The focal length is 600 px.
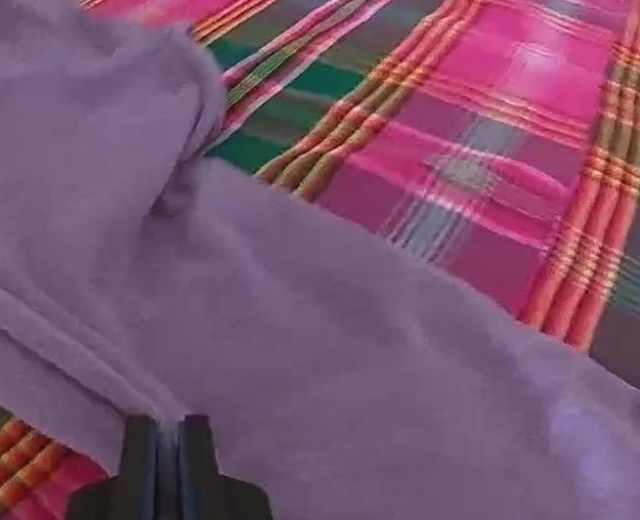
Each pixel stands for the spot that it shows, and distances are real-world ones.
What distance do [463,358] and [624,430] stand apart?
0.206ft

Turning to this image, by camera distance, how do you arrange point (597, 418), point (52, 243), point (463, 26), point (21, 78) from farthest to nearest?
point (463, 26) → point (21, 78) → point (52, 243) → point (597, 418)

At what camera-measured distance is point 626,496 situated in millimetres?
160

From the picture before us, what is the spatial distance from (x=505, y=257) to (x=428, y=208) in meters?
0.041

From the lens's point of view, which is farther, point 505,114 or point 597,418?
point 505,114

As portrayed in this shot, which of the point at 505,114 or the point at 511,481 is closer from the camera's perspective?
the point at 511,481

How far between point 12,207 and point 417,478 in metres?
0.181

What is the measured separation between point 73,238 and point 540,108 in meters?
0.250

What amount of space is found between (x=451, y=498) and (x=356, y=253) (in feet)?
0.322

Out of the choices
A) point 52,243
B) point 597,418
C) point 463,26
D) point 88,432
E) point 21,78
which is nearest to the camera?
point 88,432

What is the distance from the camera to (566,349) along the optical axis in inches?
7.80

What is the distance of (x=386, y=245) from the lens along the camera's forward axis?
229mm

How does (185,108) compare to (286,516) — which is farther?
(185,108)

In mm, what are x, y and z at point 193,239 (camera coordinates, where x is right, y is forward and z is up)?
(-51, 238, 8)

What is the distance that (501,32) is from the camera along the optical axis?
37.4 cm

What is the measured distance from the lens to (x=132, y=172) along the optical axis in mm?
247

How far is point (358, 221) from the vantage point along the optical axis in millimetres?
255

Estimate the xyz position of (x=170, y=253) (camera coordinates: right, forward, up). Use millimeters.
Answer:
(-60, 235, 3)

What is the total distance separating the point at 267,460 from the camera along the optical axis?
0.571 ft

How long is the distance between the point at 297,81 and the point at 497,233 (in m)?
0.152

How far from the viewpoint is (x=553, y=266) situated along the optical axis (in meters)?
0.237

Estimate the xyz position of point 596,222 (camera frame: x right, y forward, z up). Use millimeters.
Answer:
(128, 254, 17)

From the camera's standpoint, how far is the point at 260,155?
28.9 centimetres
